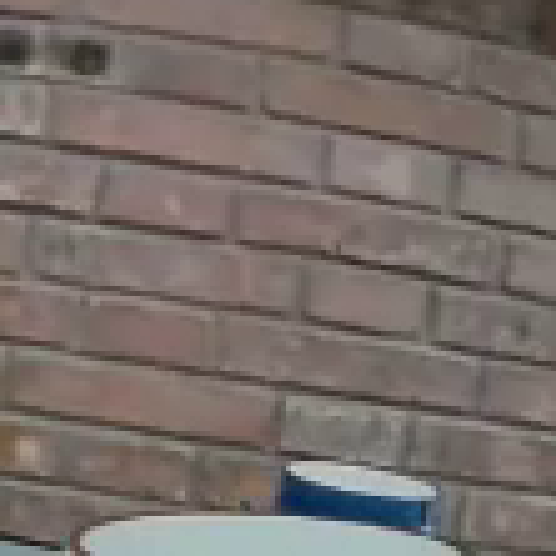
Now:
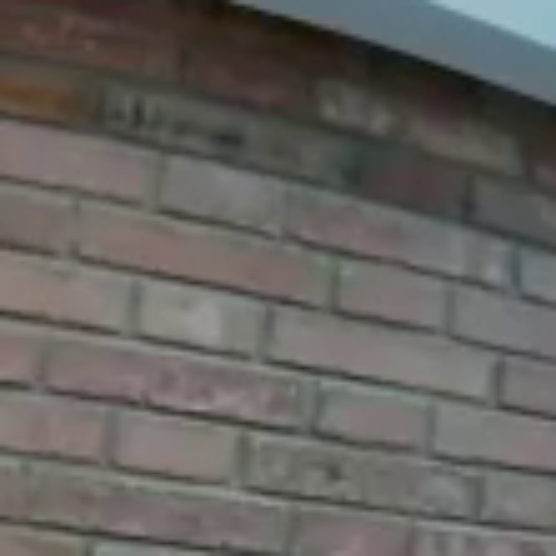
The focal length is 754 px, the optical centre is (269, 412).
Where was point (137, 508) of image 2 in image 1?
[328, 361]
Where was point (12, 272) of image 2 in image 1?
[203, 127]
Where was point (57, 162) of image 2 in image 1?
[244, 21]
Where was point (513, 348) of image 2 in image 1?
out of view
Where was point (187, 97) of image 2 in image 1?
out of view
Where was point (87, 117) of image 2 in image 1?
out of view
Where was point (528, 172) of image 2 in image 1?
out of view
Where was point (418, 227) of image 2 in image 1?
out of view
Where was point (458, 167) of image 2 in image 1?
out of view
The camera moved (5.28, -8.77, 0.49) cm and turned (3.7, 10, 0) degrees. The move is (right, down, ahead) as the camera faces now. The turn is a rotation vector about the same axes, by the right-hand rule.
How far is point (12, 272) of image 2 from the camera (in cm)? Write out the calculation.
Same point in image 1: (203, 127)
Lens distortion: too large to triangulate
Depth: about 62.5 cm
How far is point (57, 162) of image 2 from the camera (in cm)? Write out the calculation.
Same point in image 1: (244, 21)
Lens distortion: too large to triangulate
Depth: about 63.1 cm
